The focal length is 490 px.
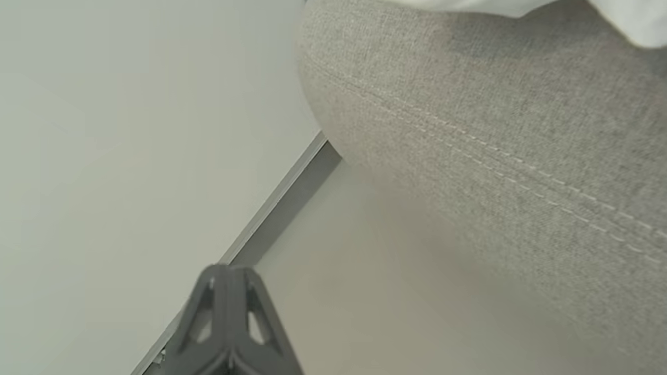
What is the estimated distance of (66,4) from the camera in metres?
0.53

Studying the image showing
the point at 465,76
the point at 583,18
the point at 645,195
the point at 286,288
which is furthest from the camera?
the point at 286,288

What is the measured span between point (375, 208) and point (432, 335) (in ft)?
0.69

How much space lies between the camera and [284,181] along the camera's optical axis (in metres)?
0.77

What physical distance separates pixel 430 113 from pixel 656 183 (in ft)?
0.35

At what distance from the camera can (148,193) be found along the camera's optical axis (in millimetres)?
675

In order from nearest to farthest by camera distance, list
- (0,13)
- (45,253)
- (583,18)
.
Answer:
(583,18), (0,13), (45,253)

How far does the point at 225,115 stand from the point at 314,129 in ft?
0.46

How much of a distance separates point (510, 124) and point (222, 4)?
0.49 meters

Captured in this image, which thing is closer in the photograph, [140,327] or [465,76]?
[465,76]

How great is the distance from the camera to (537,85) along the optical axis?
21.3cm

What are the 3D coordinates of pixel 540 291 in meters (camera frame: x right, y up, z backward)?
(0.086, -0.045, -0.231)

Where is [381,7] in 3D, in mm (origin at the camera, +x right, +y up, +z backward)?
(25, 101, -303)

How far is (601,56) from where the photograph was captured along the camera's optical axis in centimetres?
19.4

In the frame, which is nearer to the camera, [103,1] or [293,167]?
[103,1]

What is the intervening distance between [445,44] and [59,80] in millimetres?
492

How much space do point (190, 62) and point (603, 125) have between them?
53.3 centimetres

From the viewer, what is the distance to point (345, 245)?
72.8cm

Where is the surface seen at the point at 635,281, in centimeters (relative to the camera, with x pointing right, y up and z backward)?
(9.6, -3.1, -18.2)

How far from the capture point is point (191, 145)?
0.67m

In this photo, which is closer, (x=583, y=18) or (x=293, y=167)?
(x=583, y=18)

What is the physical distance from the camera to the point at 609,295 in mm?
193

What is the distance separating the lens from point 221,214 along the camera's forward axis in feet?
2.44
